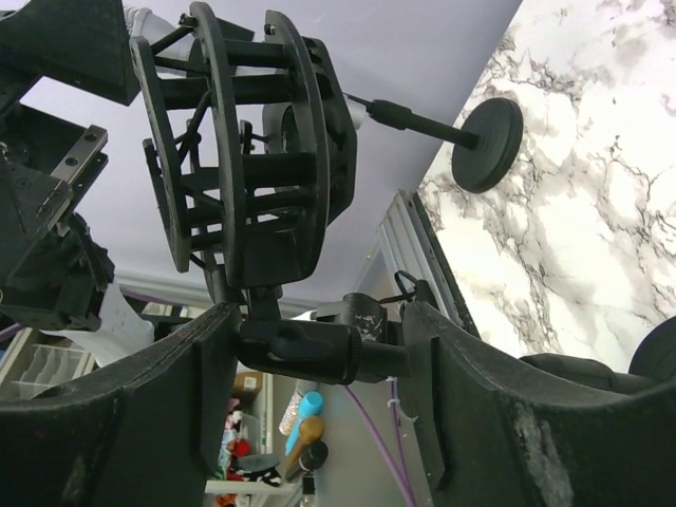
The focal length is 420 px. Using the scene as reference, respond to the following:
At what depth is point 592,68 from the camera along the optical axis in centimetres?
36.1

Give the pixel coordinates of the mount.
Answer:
[248, 148]

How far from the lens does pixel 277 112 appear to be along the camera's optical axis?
0.148m

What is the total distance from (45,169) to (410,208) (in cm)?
51.1

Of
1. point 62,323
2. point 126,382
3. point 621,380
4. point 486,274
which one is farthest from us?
point 486,274

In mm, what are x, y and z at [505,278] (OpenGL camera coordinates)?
(165, -23, -414)

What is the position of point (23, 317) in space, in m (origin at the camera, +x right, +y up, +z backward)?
(-0.243, -0.047, -0.314)

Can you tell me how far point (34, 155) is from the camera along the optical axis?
0.224m

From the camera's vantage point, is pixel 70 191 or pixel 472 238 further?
pixel 472 238

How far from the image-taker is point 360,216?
721mm

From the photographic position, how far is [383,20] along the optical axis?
51.5 cm

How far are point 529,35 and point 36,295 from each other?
1.738 feet

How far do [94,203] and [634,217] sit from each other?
0.686 m

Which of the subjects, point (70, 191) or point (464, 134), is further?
point (464, 134)

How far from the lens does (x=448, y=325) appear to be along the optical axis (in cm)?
11.3

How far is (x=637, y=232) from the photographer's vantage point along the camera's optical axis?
29.5 centimetres

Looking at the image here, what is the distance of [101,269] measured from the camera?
0.360m

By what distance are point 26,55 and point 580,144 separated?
40.0 cm
